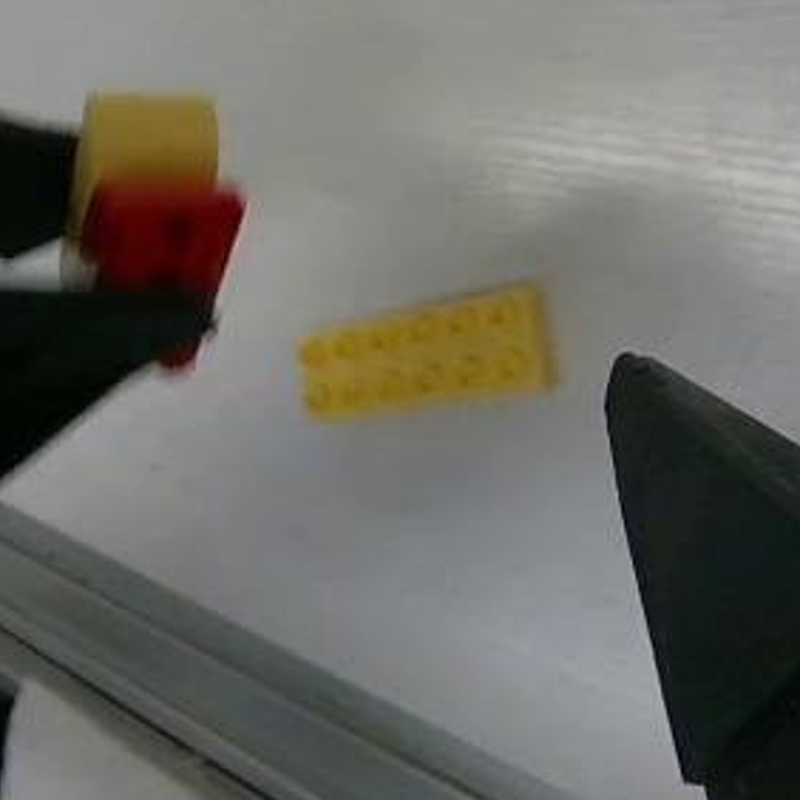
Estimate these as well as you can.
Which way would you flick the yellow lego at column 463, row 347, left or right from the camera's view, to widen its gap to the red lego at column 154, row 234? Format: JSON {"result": "right"}
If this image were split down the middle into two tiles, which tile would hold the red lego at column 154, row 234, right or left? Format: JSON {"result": "left"}
